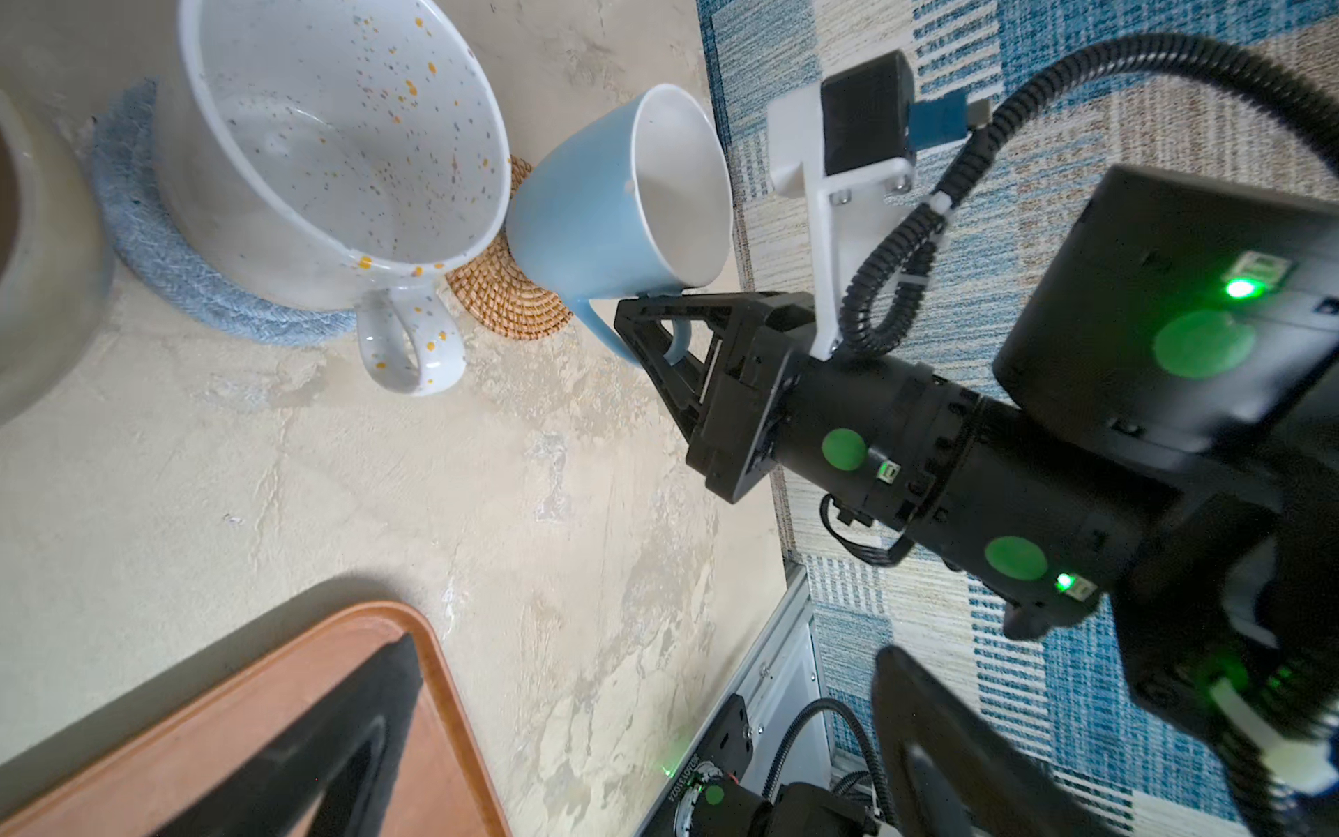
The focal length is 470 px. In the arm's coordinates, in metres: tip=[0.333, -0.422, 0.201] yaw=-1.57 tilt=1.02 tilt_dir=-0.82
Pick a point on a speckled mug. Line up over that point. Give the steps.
Speckled mug: at (332, 164)
Going straight down, the gripper lands at: (322, 572)
Error right in the picture ≈ -0.017 m, after correcting for the viewing angle (in raw pixels, the point is right of the landing spot)
Error up in the picture ≈ 0.168 m
Picture right, in the arm's axes = (cos(yaw), sin(yaw)) = (cos(-1.57), sin(-1.57)) = (0.001, -1.000)
Picture up, in the arm's axes = (-sin(yaw), cos(yaw)) = (1.000, 0.001)
Move = error right × picture right + error up × picture up = -0.017 × (0.001, -1.000) + 0.168 × (1.000, 0.001) = (0.168, 0.017) m
Goal = tip + move = (0.333, -0.422) + (0.168, 0.017) = (0.501, -0.405) m
Distance to move = √(0.168² + 0.017²) = 0.169 m
Lined up to begin with (within 0.02 m)? 0.169 ≥ 0.02, so no
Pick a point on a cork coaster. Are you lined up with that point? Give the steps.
Cork coaster: at (509, 303)
Going straight down, the gripper lands at: (322, 572)
Error right in the picture ≈ 0.082 m
Error up in the picture ≈ 0.136 m
Picture right, in the arm's axes = (cos(yaw), sin(yaw)) = (cos(-1.57), sin(-1.57)) = (0.001, -1.000)
Picture up, in the arm's axes = (-sin(yaw), cos(yaw)) = (1.000, 0.001)
Move = error right × picture right + error up × picture up = 0.082 × (0.001, -1.000) + 0.136 × (1.000, 0.001) = (0.136, -0.082) m
Goal = tip + move = (0.333, -0.422) + (0.136, -0.082) = (0.469, -0.504) m
Distance to move = √(0.136² + (-0.082)²) = 0.159 m
Lined up (within 0.02 m)? 0.159 ≥ 0.02, so no
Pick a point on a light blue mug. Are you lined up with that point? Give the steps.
Light blue mug: at (621, 210)
Going straight down, the gripper lands at: (322, 572)
Error right in the picture ≈ 0.056 m
Error up in the picture ≈ 0.140 m
Picture right, in the arm's axes = (cos(yaw), sin(yaw)) = (cos(-1.57), sin(-1.57)) = (0.001, -1.000)
Picture up, in the arm's axes = (-sin(yaw), cos(yaw)) = (1.000, 0.001)
Move = error right × picture right + error up × picture up = 0.056 × (0.001, -1.000) + 0.140 × (1.000, 0.001) = (0.140, -0.056) m
Goal = tip + move = (0.333, -0.422) + (0.140, -0.056) = (0.473, -0.478) m
Distance to move = √(0.140² + (-0.056)²) = 0.151 m
Lined up (within 0.02 m)? 0.151 ≥ 0.02, so no
